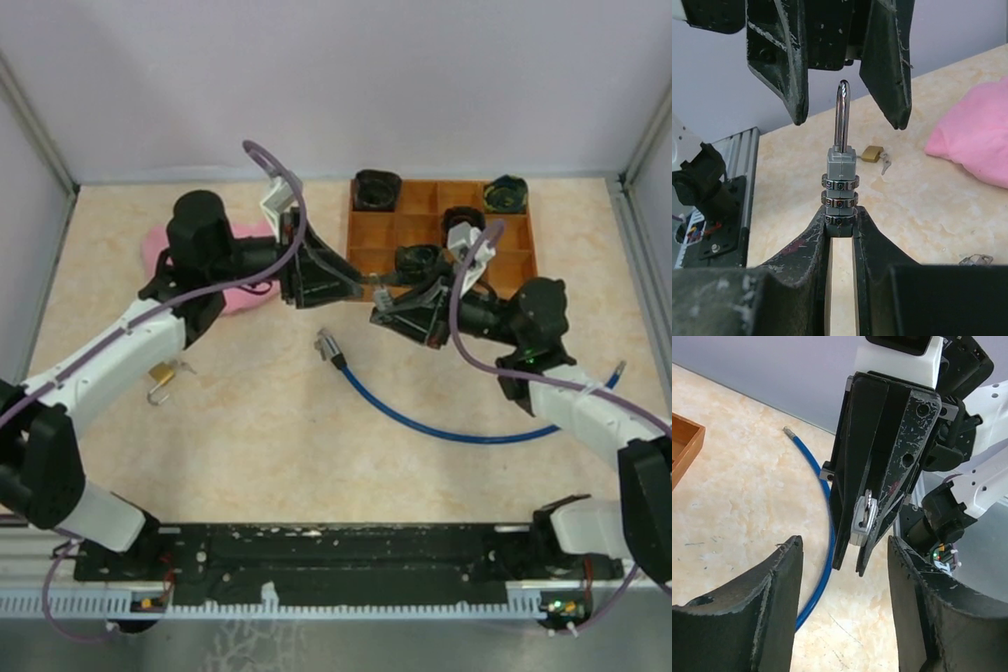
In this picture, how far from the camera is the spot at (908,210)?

46.1 centimeters.

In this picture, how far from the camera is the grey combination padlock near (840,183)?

11.4 centimeters.

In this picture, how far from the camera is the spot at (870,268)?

7.3 centimeters.

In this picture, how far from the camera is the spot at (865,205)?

49.9 centimeters.

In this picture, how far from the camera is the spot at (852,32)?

19.6 centimeters.

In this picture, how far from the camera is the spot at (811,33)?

18.2 centimeters.

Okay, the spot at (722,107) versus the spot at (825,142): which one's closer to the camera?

The spot at (825,142).

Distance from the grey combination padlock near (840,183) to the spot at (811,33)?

11.1 centimeters.

